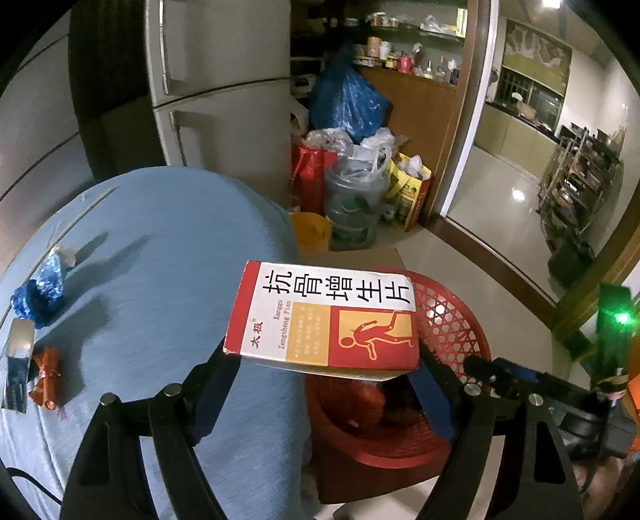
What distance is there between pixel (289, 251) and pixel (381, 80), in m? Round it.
about 1.19 meters
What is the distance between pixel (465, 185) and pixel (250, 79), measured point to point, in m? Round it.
about 1.87 meters
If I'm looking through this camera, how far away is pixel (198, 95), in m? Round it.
about 0.54 meters
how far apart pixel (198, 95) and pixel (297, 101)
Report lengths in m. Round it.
about 0.66 meters
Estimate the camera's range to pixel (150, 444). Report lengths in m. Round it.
about 0.12 meters
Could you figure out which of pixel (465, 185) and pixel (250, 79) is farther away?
pixel (465, 185)
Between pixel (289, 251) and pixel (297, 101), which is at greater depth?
pixel (297, 101)
